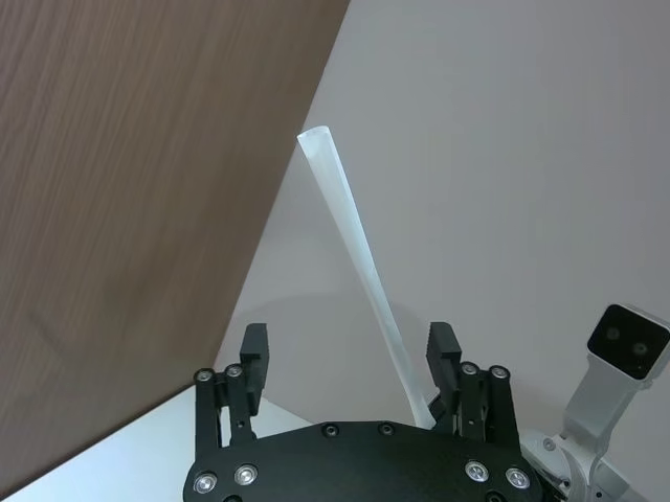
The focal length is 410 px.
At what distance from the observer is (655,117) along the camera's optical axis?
56.0 centimetres

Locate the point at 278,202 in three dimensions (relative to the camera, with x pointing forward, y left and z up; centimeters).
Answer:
(69.8, 9.3, 8.6)

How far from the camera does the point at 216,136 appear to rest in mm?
468

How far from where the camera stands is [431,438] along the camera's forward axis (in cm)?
13.6

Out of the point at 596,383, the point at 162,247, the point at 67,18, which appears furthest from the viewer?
the point at 162,247

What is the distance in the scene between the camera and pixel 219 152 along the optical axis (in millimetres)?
488

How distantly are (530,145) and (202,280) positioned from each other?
51.2 cm

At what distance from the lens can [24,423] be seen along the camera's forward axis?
0.371 meters

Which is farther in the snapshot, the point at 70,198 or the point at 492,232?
the point at 492,232

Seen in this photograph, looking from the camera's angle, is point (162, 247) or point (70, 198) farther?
point (162, 247)

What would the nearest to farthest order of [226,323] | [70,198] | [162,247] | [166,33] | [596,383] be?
[596,383]
[70,198]
[166,33]
[162,247]
[226,323]

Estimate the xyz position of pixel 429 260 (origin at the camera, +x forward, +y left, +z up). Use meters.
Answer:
(0.651, -0.151, -0.012)

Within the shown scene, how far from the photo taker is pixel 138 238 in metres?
0.419

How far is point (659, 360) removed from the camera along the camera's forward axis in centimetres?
26.7

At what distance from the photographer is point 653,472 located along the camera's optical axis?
1.911 ft

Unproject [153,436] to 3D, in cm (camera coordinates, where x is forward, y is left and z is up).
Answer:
(53.7, 23.7, -24.2)

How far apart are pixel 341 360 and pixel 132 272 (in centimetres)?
39.0

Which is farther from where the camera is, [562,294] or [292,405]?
[292,405]

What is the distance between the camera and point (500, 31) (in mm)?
594

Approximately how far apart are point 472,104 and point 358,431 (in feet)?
1.924

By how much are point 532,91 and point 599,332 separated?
426mm

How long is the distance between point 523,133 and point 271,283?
0.464 meters

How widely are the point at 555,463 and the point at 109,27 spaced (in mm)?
441
